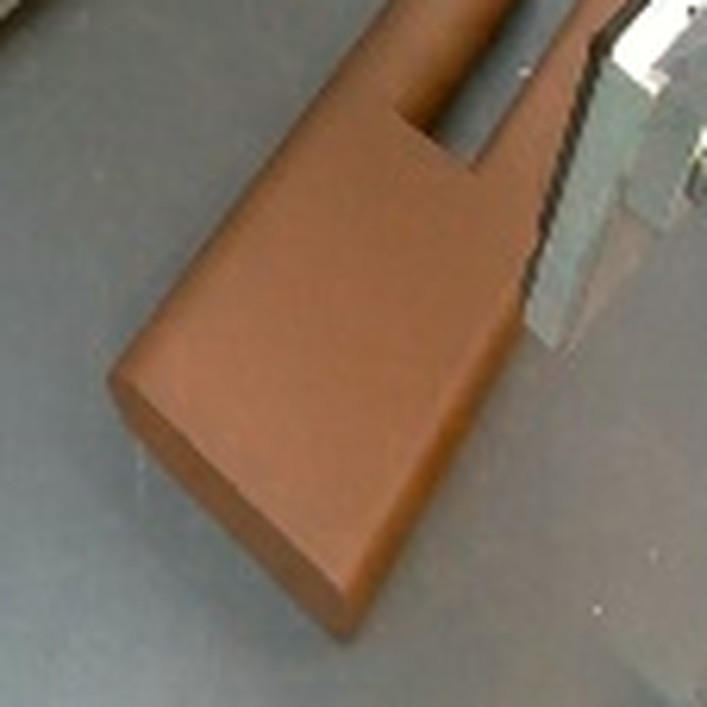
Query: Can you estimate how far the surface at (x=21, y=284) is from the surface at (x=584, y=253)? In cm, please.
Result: A straight line from the surface at (x=584, y=253) to the surface at (x=21, y=284) would be 14.6 cm long.
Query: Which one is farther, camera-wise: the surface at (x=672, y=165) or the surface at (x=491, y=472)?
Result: In this photo, of the surface at (x=672, y=165) and the surface at (x=491, y=472), the more distant one is the surface at (x=491, y=472).
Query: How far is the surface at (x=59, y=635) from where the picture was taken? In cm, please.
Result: From where the picture was taken, the surface at (x=59, y=635) is about 19.7 cm away.
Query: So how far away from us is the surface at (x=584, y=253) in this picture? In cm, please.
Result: From the viewpoint of this photo, the surface at (x=584, y=253) is 12.7 cm away.
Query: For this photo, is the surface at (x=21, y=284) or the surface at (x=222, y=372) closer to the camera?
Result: The nearer to the camera, of the surface at (x=21, y=284) and the surface at (x=222, y=372), is the surface at (x=222, y=372).
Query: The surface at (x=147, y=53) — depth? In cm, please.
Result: The z-distance from the camera to the surface at (x=147, y=53) is 25.4 cm.
